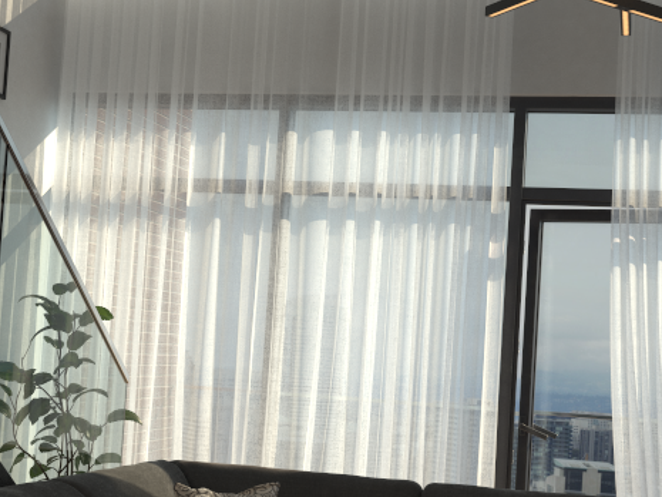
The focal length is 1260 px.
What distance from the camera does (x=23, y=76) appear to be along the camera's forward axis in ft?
20.5

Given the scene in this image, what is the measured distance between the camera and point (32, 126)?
6364 millimetres

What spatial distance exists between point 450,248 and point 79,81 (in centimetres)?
208

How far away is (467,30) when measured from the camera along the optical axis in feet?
19.8

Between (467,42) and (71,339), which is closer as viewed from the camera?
(71,339)

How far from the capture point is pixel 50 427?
4.12 m

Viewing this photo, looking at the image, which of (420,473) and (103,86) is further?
(103,86)

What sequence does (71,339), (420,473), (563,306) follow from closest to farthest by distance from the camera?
(71,339)
(420,473)
(563,306)

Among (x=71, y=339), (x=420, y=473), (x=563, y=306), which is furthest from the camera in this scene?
(x=563, y=306)

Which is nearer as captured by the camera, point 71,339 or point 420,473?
point 71,339

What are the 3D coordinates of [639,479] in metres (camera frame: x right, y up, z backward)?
(1.33, -0.99, -5.43)

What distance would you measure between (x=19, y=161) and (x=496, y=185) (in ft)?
8.86

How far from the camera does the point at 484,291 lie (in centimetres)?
602

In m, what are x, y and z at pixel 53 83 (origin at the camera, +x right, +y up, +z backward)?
(-1.45, 0.86, -6.58)

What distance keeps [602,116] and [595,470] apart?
5.62 ft

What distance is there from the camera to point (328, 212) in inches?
240

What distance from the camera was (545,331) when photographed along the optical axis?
20.6 ft

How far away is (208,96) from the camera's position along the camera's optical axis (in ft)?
20.6

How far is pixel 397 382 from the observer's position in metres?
6.01

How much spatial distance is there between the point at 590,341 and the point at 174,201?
2.16 m

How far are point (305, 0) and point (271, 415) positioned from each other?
81.5 inches

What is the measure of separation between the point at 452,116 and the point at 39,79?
2.10 meters

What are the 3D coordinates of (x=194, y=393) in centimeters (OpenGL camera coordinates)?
(-68, -72, -623)
